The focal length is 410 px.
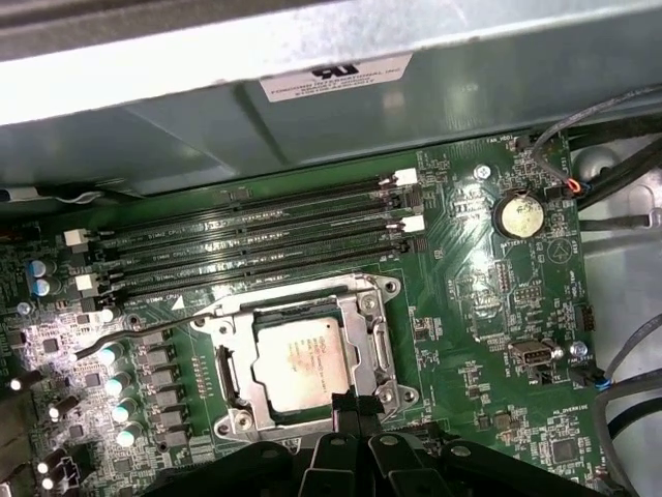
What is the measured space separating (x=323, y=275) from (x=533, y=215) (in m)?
0.103

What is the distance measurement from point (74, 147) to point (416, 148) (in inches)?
5.31

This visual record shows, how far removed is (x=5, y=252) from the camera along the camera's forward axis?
7.67 inches

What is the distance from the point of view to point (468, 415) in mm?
205

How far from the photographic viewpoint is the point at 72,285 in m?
0.196

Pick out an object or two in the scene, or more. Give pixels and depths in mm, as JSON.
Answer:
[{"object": "chip", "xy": [297, 362], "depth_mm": 193}, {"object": "cover", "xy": [364, 357], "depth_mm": 194}, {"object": "thin dark lever", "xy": [146, 333], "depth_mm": 178}, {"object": "socket", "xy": [295, 309], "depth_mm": 196}, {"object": "coin battery", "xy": [519, 214], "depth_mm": 191}]

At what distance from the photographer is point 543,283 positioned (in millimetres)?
200

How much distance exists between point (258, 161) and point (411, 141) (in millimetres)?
70

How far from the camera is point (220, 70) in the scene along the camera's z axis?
4.6 cm

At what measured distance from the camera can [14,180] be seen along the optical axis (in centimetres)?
13.6

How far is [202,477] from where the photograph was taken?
3.55 inches

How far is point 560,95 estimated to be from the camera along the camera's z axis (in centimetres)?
14.1

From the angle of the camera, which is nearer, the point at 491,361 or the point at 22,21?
the point at 22,21

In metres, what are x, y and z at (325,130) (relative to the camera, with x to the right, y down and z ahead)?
(-0.002, -0.040, 0.133)

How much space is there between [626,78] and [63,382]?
10.60 inches

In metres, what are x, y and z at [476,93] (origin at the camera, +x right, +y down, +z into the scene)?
(0.042, -0.047, 0.118)

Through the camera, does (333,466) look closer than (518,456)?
Yes

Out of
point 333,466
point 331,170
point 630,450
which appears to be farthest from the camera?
point 630,450
